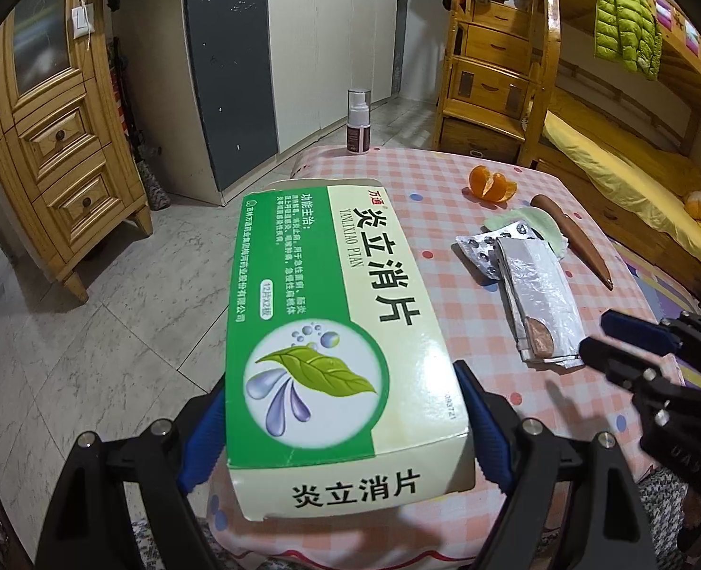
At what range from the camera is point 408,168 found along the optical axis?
1.192 ft

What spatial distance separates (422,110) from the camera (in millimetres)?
2045

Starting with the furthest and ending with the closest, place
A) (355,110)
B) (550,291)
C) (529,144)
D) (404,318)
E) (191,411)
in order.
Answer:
1. (529,144)
2. (355,110)
3. (550,291)
4. (404,318)
5. (191,411)

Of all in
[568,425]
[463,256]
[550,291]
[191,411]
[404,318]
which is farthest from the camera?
[463,256]

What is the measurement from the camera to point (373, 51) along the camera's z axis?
1535 mm

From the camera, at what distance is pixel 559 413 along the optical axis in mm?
150

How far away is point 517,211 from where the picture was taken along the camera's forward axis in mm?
290

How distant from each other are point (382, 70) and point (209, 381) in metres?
2.263

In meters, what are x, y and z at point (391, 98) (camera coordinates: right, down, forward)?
(0.365, -1.639, 2.173)

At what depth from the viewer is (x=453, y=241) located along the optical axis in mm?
263

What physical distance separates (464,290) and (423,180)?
180mm

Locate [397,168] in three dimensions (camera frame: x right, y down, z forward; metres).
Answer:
(0.062, -0.155, 0.363)

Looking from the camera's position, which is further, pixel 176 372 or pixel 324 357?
pixel 176 372

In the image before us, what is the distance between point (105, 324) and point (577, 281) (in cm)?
109.5

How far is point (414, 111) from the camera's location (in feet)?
6.523

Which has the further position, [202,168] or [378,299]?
[202,168]

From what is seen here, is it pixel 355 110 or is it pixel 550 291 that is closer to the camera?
pixel 550 291

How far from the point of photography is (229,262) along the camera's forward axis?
83.9 centimetres

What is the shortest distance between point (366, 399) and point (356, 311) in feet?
0.110

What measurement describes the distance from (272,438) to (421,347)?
0.195ft

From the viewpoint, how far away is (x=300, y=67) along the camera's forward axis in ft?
3.433

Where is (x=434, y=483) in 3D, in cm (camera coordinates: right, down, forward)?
(2.8, 6.5, 7.7)

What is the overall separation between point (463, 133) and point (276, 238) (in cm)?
145.7
